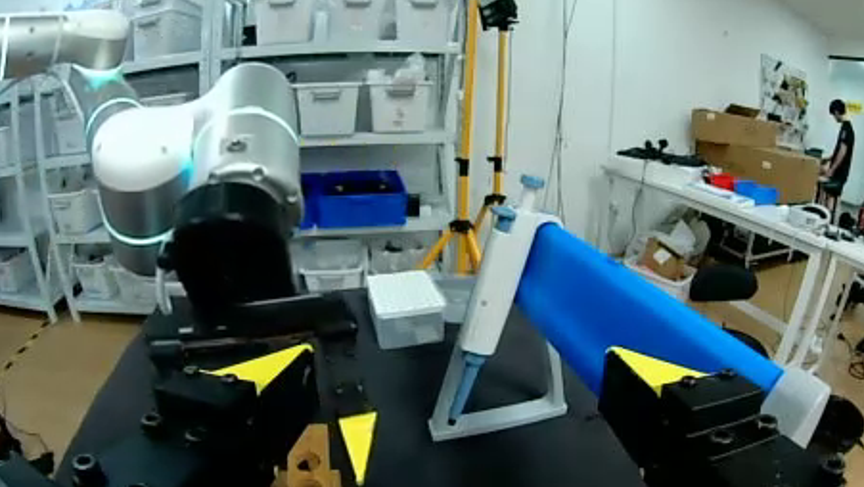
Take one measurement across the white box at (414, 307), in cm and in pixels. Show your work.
True size ≈ 10.6 cm
Opposite edges: (373, 313), (445, 303)
Size in pixels = √((445 - 373)² + (313 - 303)²) = 73 px
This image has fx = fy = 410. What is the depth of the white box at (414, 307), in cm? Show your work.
Distance from the camera = focal length × true size / size in pixels = 410 × 10.6 / 73 = 59.5 cm
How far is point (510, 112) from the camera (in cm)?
246.9
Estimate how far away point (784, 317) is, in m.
1.899
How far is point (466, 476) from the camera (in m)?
0.347
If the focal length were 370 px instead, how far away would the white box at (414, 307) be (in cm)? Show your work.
Distance from the camera = focal length × true size / size in pixels = 370 × 10.6 / 73 = 53.7 cm
